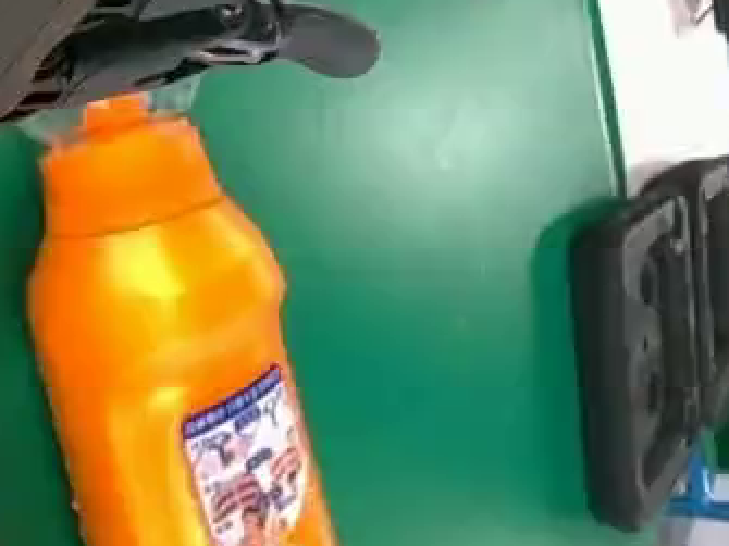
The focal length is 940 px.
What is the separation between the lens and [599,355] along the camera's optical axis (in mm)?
683

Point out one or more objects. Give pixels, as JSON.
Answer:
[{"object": "black foam-lined case", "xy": [664, 333]}]

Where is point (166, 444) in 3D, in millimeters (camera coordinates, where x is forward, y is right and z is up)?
(278, -55, -48)

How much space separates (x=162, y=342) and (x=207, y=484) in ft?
0.15

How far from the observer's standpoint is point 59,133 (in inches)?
10.60

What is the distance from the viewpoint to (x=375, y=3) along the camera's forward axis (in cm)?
44.0

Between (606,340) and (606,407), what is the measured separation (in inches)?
2.02

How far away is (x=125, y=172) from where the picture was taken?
0.27 meters

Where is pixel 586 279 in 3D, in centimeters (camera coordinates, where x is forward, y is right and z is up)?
(67.6, 16.4, -0.5)

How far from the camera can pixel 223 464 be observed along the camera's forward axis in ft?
0.94

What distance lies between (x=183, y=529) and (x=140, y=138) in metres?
0.11

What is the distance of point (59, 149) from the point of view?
0.27 metres

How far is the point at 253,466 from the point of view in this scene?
29.6cm

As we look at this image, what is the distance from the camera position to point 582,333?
2.252 ft
